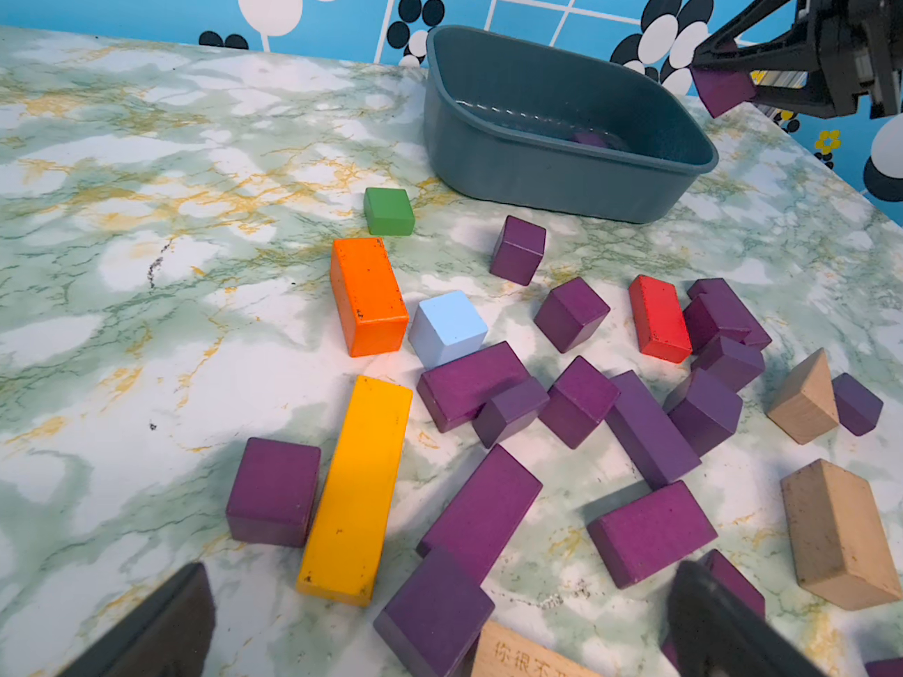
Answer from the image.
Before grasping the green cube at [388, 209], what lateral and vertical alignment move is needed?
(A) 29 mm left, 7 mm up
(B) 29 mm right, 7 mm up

(A)

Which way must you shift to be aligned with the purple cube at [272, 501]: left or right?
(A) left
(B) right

(A)

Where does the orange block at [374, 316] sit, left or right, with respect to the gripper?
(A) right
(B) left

(B)

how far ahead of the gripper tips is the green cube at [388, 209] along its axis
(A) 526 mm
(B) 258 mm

(B)

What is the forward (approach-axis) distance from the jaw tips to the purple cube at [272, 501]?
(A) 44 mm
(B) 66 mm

(B)

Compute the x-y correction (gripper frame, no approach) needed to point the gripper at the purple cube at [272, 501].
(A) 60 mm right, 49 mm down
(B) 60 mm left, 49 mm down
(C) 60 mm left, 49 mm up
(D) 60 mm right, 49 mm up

(B)

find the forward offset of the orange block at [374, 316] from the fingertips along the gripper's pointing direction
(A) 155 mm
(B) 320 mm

(A)

